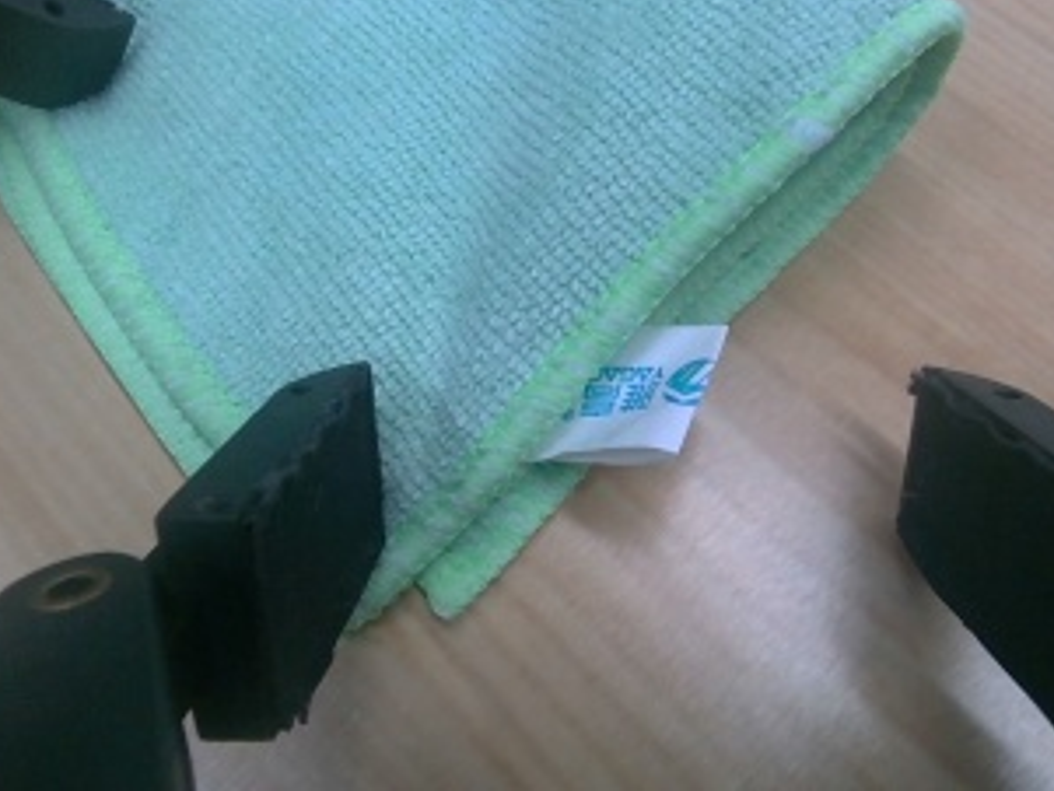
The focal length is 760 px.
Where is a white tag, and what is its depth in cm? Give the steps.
Pixel: (625, 425)
Edge pixels: (599, 371), (683, 428)
Size in the image = √((683 − 599)² + (428 − 371)²) = 102 px
Physical size ≈ 1.2 cm
Distance = focal length × physical size ÷ size in the image = 760 × 1.2 ÷ 102 = 8.9 cm
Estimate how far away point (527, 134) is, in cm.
9.7
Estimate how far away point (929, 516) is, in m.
0.084
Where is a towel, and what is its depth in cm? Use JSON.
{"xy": [435, 166], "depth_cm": 10.0}
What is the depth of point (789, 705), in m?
0.094
